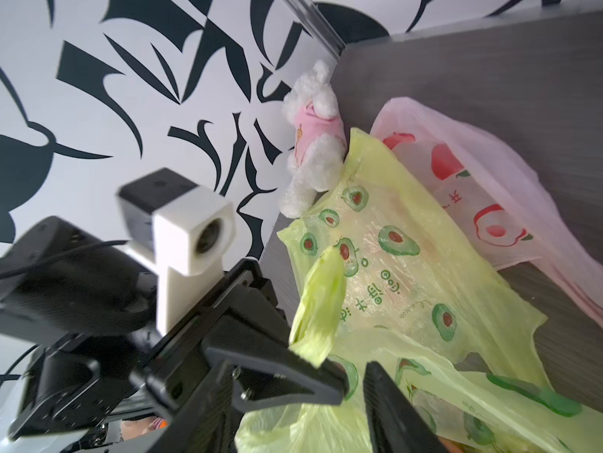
Operator: How far from the camera would you say the pink bag at (504, 196) is in centimetres?
Robot: 28.0
Operator: I'd like the distance from the camera to the surface at (559, 316). In centimetres, please.
Robot: 27.5
Operator: The surface at (241, 134) and the pink bag at (504, 196): distance in centimetres?
Robot: 53.6
Operator: Camera-to-surface at (286, 71) range in centimetres?
Robot: 63.5
Operator: Estimate how far from the lens the surface at (332, 136) is. In centimetres, please.
Robot: 47.5
